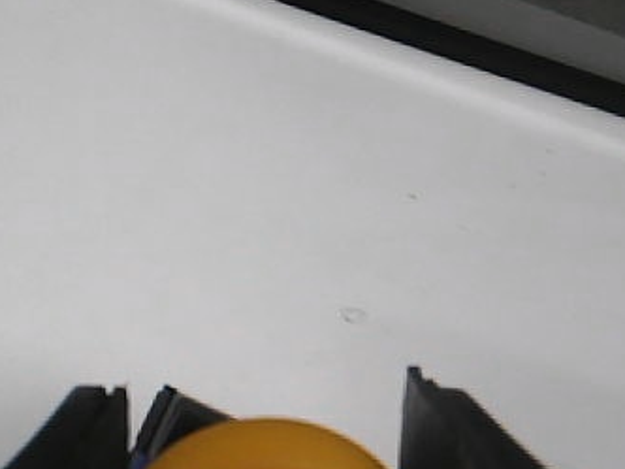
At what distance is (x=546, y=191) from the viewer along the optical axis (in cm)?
38.0

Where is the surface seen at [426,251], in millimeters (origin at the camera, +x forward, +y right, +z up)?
(361, 44, -7)

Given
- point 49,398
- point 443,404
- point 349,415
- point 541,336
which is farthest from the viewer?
point 541,336

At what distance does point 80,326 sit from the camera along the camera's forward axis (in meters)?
0.325

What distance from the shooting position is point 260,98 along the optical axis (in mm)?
362

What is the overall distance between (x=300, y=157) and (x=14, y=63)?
0.114 metres

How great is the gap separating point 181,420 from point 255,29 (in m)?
0.229

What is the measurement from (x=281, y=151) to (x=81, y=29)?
0.296 feet

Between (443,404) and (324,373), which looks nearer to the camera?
(443,404)

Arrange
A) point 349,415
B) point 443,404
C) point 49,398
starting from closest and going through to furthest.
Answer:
point 443,404 → point 49,398 → point 349,415

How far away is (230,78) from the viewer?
0.361 m

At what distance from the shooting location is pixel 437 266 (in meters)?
0.361

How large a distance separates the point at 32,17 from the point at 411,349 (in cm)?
19.2

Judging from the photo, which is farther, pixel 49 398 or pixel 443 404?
pixel 49 398

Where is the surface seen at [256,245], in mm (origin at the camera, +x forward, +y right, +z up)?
(346, -21, -4)

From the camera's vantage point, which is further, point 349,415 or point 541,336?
point 541,336

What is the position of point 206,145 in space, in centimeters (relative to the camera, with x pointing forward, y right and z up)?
(35.2, -4.1, 3.4)

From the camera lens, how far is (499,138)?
0.381 m

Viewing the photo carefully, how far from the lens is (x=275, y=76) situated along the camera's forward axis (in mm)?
366

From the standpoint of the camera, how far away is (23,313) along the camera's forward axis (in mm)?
321

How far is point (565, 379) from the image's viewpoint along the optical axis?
0.360 metres

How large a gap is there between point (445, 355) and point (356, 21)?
140 millimetres

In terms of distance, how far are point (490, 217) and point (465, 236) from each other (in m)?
0.014
